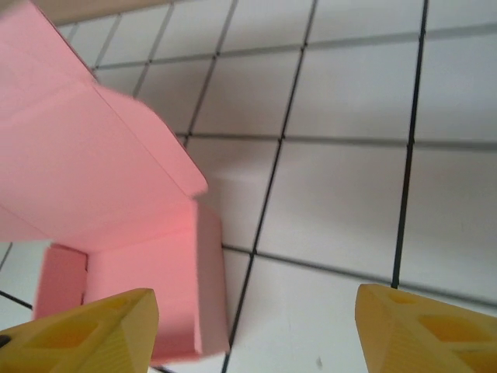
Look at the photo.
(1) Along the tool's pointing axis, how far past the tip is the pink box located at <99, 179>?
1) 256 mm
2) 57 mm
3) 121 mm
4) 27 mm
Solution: 3) 121 mm
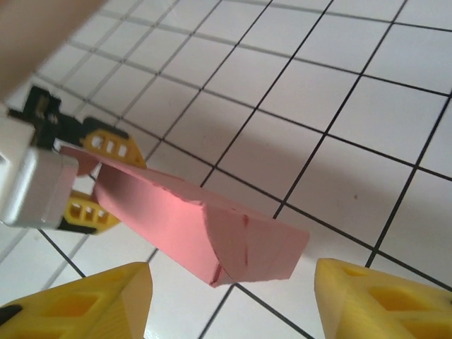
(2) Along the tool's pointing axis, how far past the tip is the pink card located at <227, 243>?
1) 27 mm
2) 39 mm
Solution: 2) 39 mm
